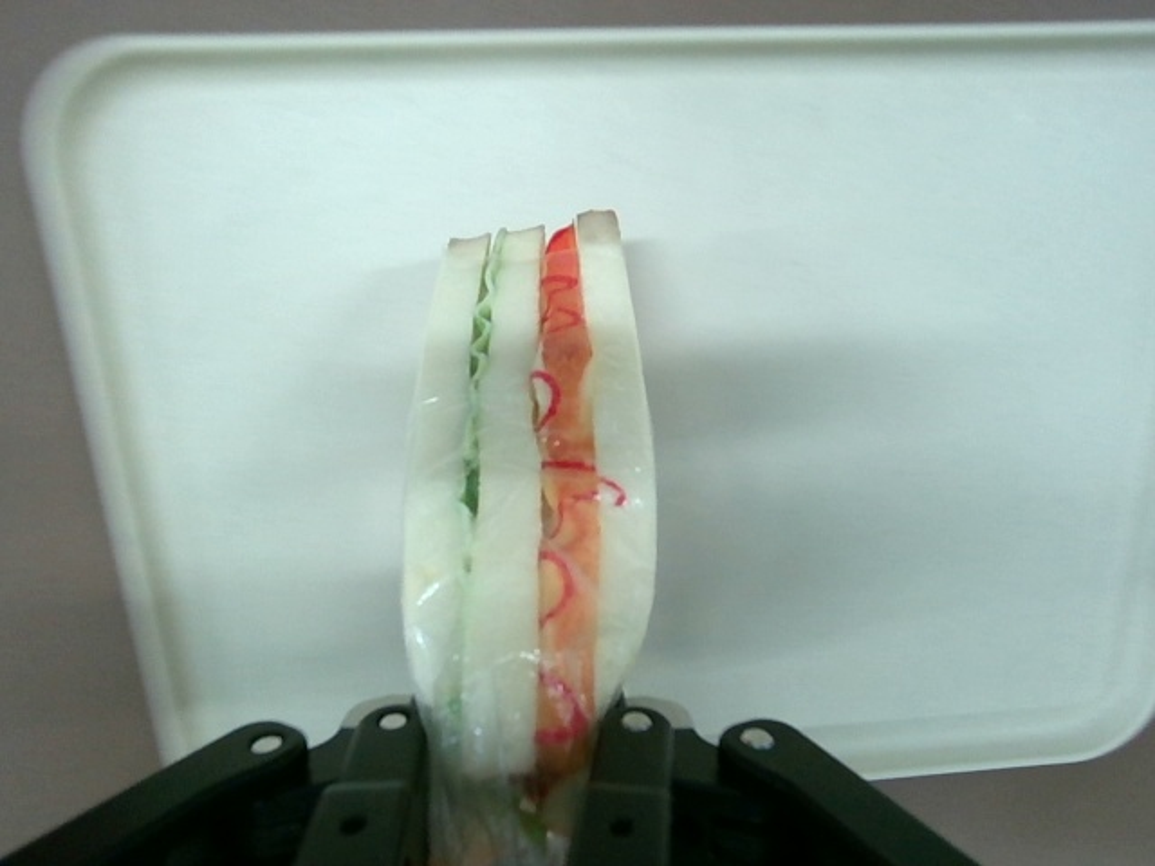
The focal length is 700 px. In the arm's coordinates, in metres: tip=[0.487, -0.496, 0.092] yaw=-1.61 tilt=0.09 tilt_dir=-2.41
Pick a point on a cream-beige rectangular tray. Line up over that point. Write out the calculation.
Cream-beige rectangular tray: at (888, 226)
Going straight down, the gripper lands at: (530, 667)
Error right in the image ≈ 0.121 m
Error up in the image ≈ 0.104 m
Image right, in the arm's axes = (cos(yaw), sin(yaw)) = (cos(-1.61), sin(-1.61)) = (-0.039, -0.999)
Image up, in the arm's axes = (-sin(yaw), cos(yaw)) = (0.999, -0.039)
Move = error right · image right + error up · image up = 0.121 · (-0.039, -0.999) + 0.104 · (0.999, -0.039) = (0.099, -0.125) m
Goal = tip + move = (0.487, -0.496) + (0.099, -0.125) = (0.586, -0.621) m
Distance to move = √(0.099² + (-0.125)²) = 0.159 m
Lined up before the move (within 0.02 m)? 0.159 ≥ 0.02, so no
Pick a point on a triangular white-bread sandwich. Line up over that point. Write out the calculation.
Triangular white-bread sandwich: at (531, 540)
Going straight down, the gripper lands at: (530, 667)
Error right in the image ≈ 0.001 m
Error up in the image ≈ 0.043 m
Image right, in the arm's axes = (cos(yaw), sin(yaw)) = (cos(-1.61), sin(-1.61)) = (-0.039, -0.999)
Image up, in the arm's axes = (-sin(yaw), cos(yaw)) = (0.999, -0.039)
Move = error right · image right + error up · image up = 0.001 · (-0.039, -0.999) + 0.043 · (0.999, -0.039) = (0.043, -0.003) m
Goal = tip + move = (0.487, -0.496) + (0.043, -0.003) = (0.530, -0.499) m
Distance to move = √(0.043² + (-0.003)²) = 0.043 m
Lined up before the move (within 0.02 m)? 0.043 ≥ 0.02, so no
